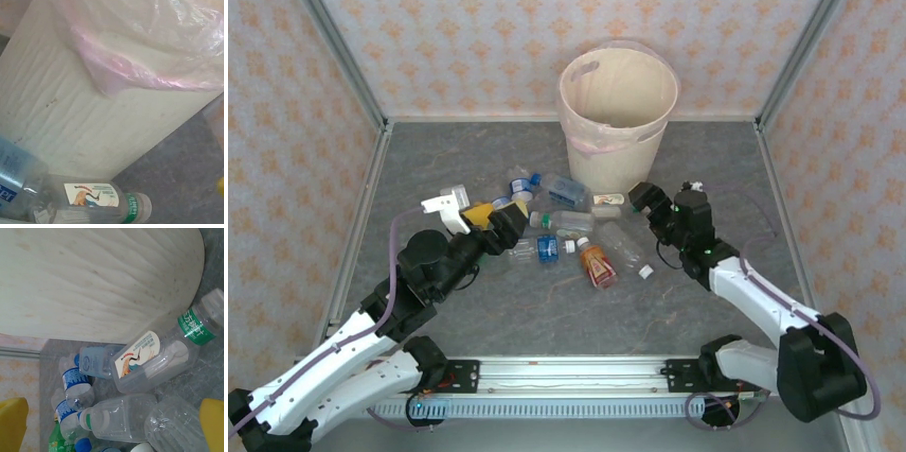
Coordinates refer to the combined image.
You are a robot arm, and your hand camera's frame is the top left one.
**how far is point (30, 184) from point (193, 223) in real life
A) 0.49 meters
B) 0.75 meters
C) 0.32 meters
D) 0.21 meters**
C) 0.32 meters

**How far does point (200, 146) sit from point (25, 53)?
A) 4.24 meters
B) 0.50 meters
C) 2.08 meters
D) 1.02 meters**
B) 0.50 meters

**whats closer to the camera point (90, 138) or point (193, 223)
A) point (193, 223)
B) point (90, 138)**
B) point (90, 138)

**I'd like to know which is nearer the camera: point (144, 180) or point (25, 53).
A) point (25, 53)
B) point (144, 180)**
A) point (25, 53)

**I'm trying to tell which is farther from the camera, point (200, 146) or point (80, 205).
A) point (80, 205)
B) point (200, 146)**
B) point (200, 146)

